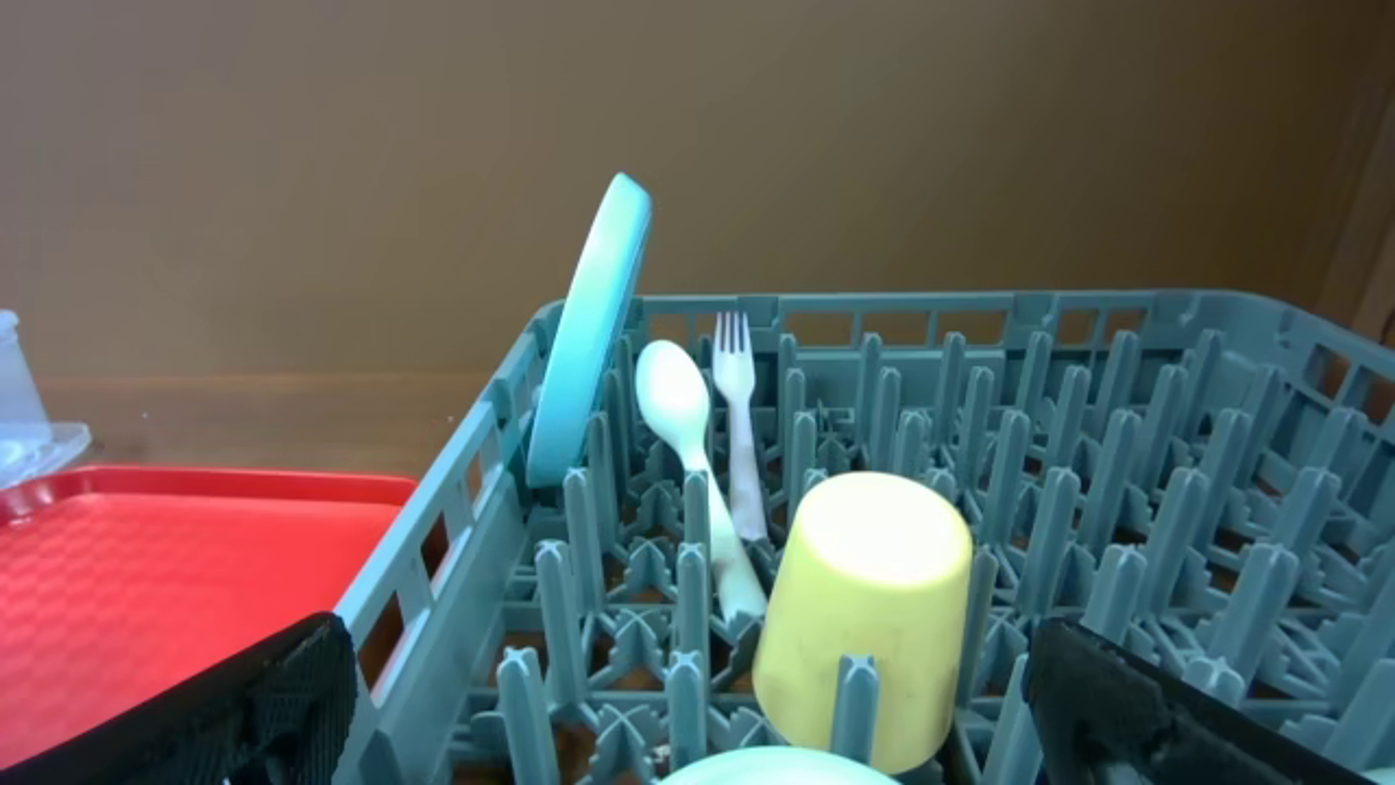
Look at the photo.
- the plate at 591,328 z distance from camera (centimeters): 32.4
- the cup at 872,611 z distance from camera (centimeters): 21.5
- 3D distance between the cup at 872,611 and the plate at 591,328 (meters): 0.177
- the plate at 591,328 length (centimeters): 15.7
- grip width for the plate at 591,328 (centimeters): 2.6
